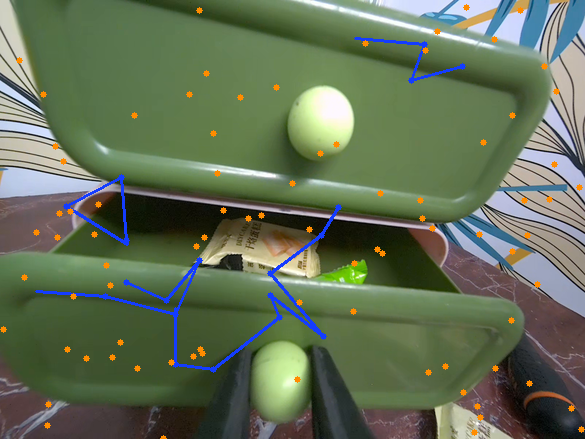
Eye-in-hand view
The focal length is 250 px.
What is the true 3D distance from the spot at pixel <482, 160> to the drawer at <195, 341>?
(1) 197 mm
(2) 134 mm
(2)

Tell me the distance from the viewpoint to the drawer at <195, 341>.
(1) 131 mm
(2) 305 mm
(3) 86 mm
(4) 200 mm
(3)

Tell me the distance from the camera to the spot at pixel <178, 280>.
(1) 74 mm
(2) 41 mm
(1)

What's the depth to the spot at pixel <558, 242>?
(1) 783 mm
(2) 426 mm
(2)

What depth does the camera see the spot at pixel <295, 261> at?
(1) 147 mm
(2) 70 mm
(1)

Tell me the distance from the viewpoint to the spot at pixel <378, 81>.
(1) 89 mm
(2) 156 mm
(1)

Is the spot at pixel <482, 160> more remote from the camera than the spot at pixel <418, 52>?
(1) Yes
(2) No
(1)

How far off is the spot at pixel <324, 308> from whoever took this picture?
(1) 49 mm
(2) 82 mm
(2)

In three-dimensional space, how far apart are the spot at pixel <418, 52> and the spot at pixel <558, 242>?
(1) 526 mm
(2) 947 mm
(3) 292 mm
(1)

